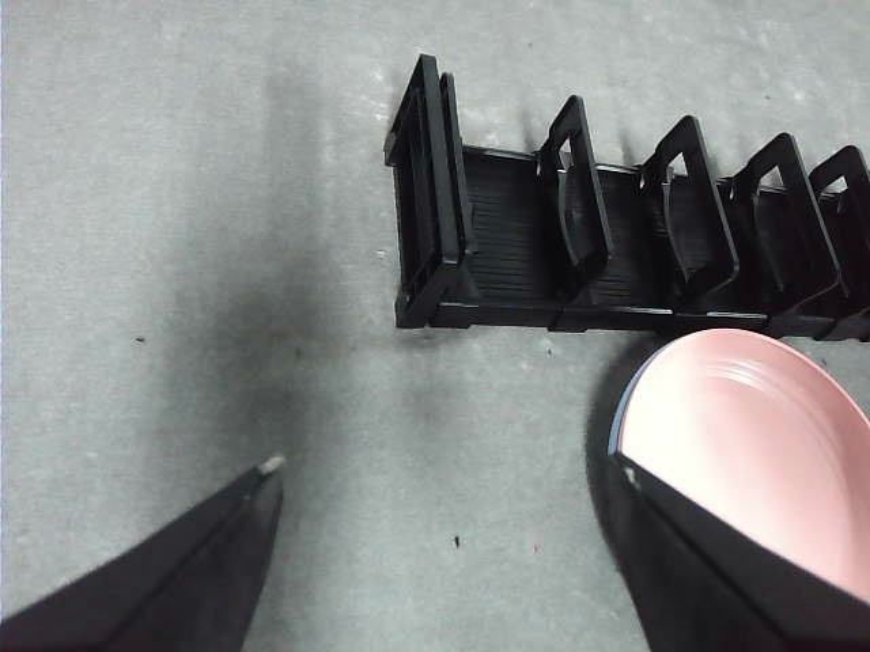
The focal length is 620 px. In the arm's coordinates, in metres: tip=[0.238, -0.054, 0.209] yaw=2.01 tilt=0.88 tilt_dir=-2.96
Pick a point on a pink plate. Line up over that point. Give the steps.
Pink plate: pixel (761, 448)
Going straight down, the gripper lands at: (325, 576)
Error right in the picture ≈ 0.251 m
Error up in the picture ≈ 0.078 m
Picture right, in the arm's axes = (cos(yaw), sin(yaw)) = (cos(2.01), sin(2.01)) = (-0.425, 0.905)
Picture up, in the arm's axes = (-sin(yaw), cos(yaw)) = (-0.905, -0.425)
Move = error right × picture right + error up × picture up = 0.251 × (-0.425, 0.905) + 0.078 × (-0.905, -0.425) = (-0.177, 0.194) m
New position = tip + move = (0.238, -0.054) + (-0.177, 0.194) = (0.061, 0.140) m
Distance to move = √((-0.177)² + 0.194²) = 0.263 m
Already lined up (within 0.02 m)? 0.263 ≥ 0.02, so no
